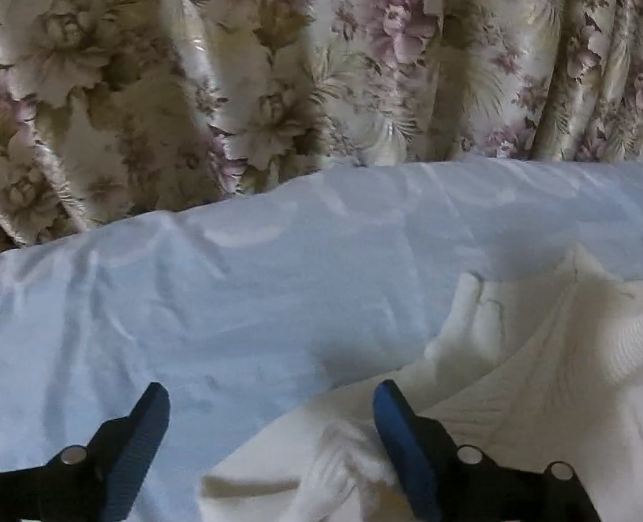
Estimate the real-world distance between pixel (12,246) and pixel (499,286).
(a) 646 millimeters
(b) 393 millimeters

a

For this image, determine the depth of pixel (12,246).
(a) 271 millimeters
(b) 403 millimeters

b

Looking at this photo, what's the depth of pixel (499,286)?
(a) 57 millimeters
(b) 138 millimeters
(c) 89 millimeters
(d) 214 millimeters

d

